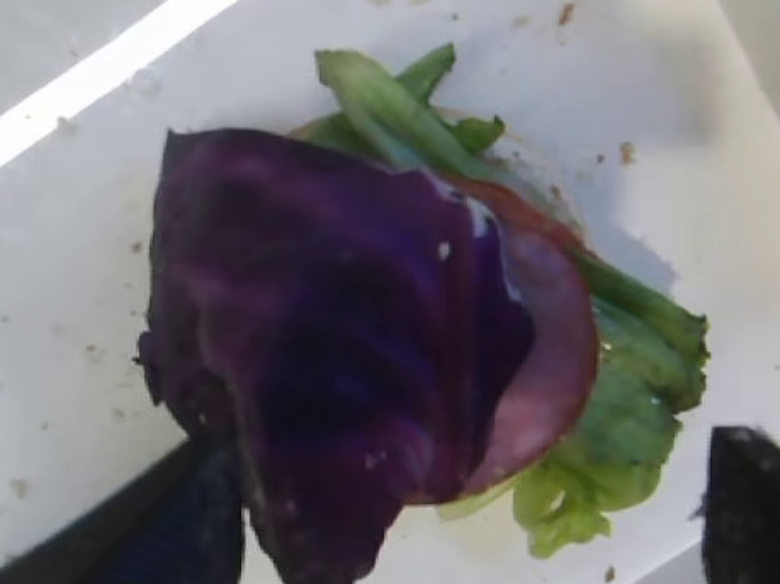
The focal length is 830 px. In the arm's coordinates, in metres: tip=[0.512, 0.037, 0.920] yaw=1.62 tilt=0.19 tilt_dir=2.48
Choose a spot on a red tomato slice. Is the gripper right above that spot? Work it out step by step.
Red tomato slice: pixel (544, 362)
Where the gripper would land: (453, 419)
Offset right in the image ≈ 0.017 m
Offset up in the image ≈ 0.008 m
Image right, in the arm's axes = (cos(yaw), sin(yaw)) = (cos(1.62), sin(1.62)) = (-0.049, 0.999)
Image up, in the arm's axes = (-sin(yaw), cos(yaw)) = (-0.999, -0.049)
Move = offset right · image right + offset up · image up = 0.017 · (-0.049, 0.999) + 0.008 · (-0.999, -0.049) = (-0.009, 0.017) m
New position = tip + move = (0.512, 0.037) + (-0.009, 0.017) = (0.503, 0.054) m
Length of the move = √((-0.009)² + 0.017²) = 0.019 m
Lined up (within 0.02 m)? 0.019 < 0.02, so yes
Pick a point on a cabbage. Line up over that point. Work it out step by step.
Cabbage: pixel (333, 355)
Where the gripper would land: (453, 419)
Offset right in the image ≈ -0.020 m
Offset up in the image ≈ 0.013 m
Image right, in the arm's axes = (cos(yaw), sin(yaw)) = (cos(1.62), sin(1.62)) = (-0.049, 0.999)
Image up, in the arm's axes = (-sin(yaw), cos(yaw)) = (-0.999, -0.049)
Move = offset right · image right + offset up · image up = -0.020 · (-0.049, 0.999) + 0.013 · (-0.999, -0.049) = (-0.012, -0.021) m
New position = tip + move = (0.512, 0.037) + (-0.012, -0.021) = (0.500, 0.016) m
Length of the move = √((-0.012)² + (-0.021)²) = 0.024 m
Lined up before moving (within 0.02 m)? 0.024 ≥ 0.02, so no
